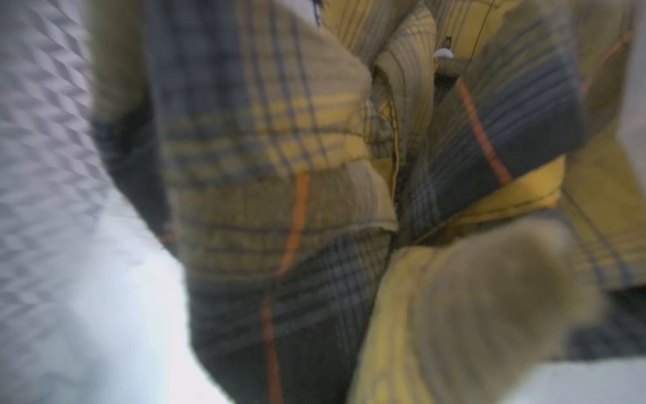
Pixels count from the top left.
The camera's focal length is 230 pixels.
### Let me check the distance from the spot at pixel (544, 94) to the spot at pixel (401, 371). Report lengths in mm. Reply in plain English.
The Euclidean distance from the spot at pixel (544, 94) to the spot at pixel (401, 371) measures 68 mm.

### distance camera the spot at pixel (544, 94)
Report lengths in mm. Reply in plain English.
As far as I can tell, the spot at pixel (544, 94) is 52 mm from the camera.

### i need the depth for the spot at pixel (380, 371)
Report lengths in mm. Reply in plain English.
The z-distance from the camera to the spot at pixel (380, 371) is 54 mm.

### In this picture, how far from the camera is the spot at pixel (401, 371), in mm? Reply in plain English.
In camera coordinates, the spot at pixel (401, 371) has a depth of 53 mm.

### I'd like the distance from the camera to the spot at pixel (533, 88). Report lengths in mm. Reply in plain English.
Relative to the camera, the spot at pixel (533, 88) sits at a depth of 52 mm.

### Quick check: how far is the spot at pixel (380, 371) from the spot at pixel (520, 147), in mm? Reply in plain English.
The direct distance between the spot at pixel (380, 371) and the spot at pixel (520, 147) works out to 61 mm.

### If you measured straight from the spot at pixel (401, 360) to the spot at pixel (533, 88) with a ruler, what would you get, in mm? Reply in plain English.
Going straight from the spot at pixel (401, 360) to the spot at pixel (533, 88) covers 67 mm.

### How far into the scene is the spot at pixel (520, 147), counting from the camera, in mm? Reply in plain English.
The scene depth at the spot at pixel (520, 147) is 55 mm.

